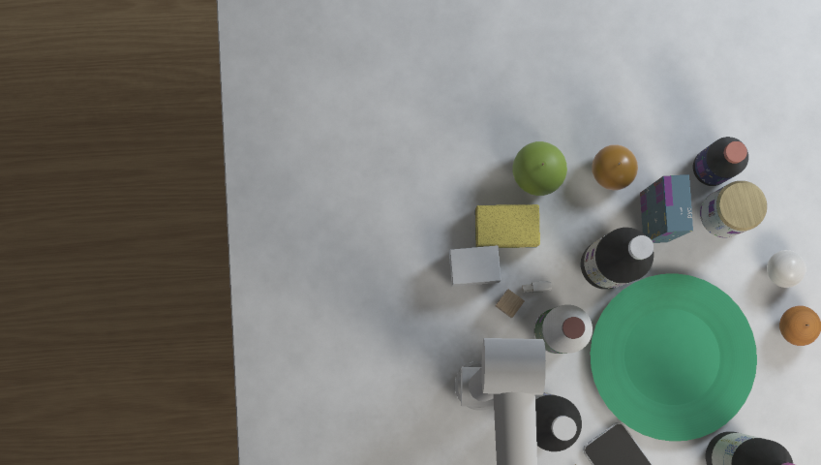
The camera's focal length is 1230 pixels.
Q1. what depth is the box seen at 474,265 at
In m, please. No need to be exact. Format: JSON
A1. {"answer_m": 1.8}

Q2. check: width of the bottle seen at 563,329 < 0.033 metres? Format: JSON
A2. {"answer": false}

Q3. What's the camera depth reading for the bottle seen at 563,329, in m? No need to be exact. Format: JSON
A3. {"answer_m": 1.7}

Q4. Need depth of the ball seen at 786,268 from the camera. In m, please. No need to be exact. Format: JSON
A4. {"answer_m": 1.8}

